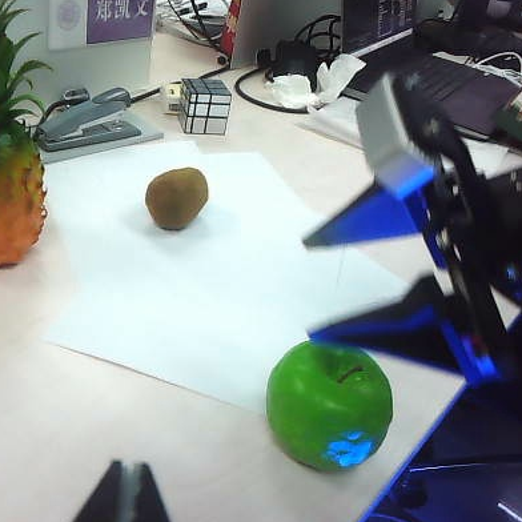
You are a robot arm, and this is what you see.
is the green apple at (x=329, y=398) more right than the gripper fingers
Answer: yes
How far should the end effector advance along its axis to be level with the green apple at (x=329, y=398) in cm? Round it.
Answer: 21
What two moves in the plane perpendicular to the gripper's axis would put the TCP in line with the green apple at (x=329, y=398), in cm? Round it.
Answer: 9 to the right / 19 down
